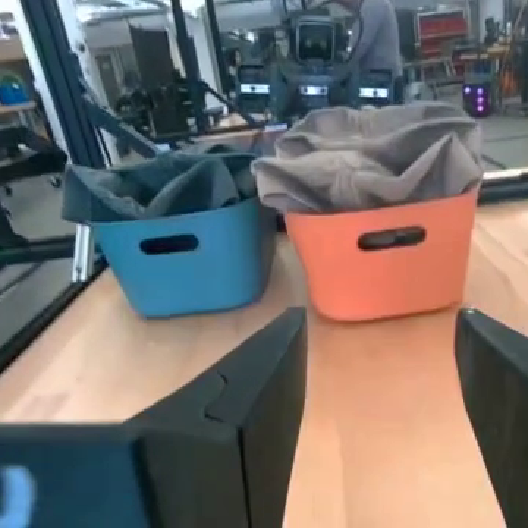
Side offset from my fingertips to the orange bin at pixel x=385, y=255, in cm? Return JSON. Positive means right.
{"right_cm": 3.7}
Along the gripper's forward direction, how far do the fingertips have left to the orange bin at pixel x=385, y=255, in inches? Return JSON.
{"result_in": 12.7}
